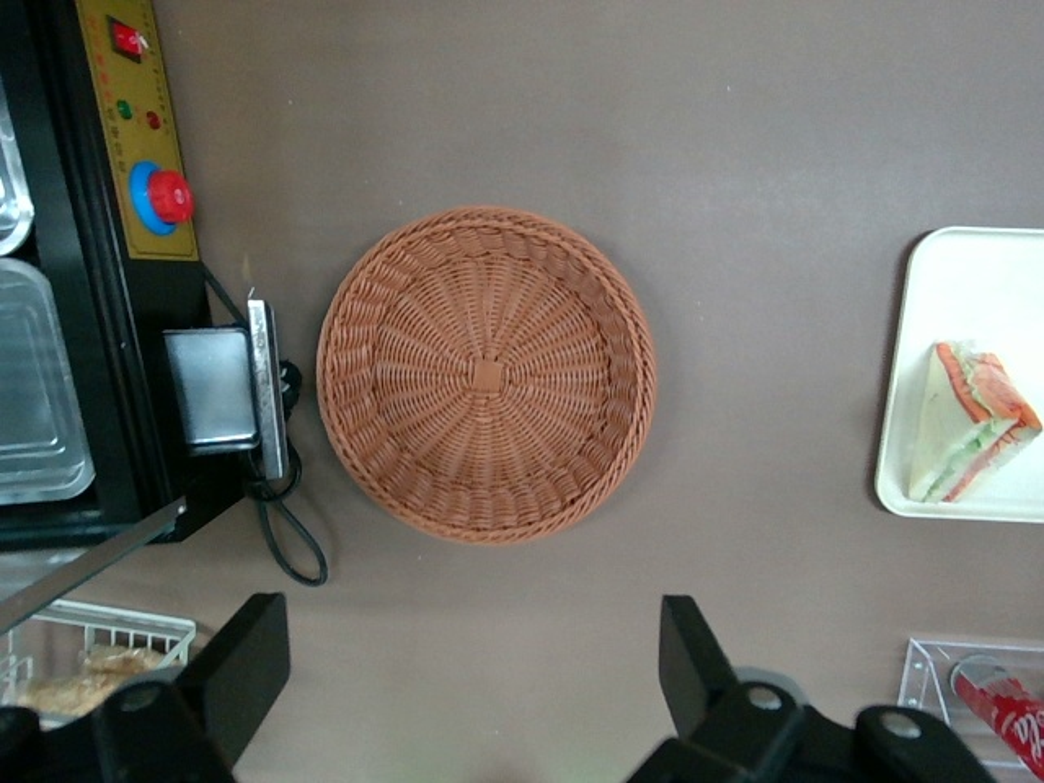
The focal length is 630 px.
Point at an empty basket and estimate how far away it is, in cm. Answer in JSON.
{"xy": [486, 372], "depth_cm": 57.4}
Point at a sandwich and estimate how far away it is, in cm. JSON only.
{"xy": [969, 421], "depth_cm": 49.4}
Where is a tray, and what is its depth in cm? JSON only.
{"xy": [963, 292], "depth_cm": 55.9}
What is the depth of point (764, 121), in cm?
54.1
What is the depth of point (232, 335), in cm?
54.6
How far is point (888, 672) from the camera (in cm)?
63.7
